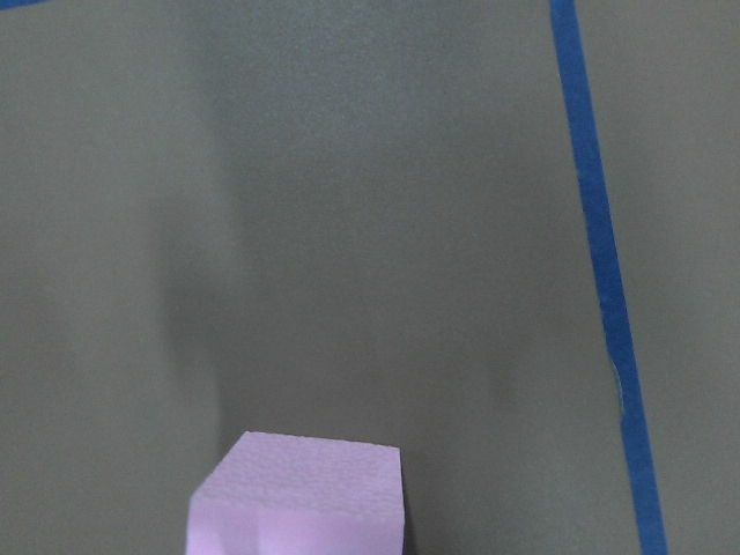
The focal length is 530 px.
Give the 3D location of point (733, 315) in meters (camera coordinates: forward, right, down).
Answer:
(0.209, 0.143, 0.016)

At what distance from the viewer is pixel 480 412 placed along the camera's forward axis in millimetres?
212

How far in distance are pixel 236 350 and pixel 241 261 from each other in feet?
0.117

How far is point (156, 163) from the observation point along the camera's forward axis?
0.212 meters

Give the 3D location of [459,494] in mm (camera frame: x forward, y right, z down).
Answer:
(213, 36, 88)

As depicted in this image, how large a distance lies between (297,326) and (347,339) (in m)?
0.020

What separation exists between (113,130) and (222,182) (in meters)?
0.048

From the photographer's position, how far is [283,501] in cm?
14.8

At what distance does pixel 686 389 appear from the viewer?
210 mm

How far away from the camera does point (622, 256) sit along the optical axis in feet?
0.686

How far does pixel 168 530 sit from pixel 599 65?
0.828 feet

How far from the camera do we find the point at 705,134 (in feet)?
0.678

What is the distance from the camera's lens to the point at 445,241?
0.691 ft

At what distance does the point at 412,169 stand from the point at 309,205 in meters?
0.043

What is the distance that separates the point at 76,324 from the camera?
0.215 metres

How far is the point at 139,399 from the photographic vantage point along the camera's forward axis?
21.5cm

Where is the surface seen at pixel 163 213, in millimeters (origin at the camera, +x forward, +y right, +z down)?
(213, -82, -25)

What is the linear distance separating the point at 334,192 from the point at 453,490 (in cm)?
12.8
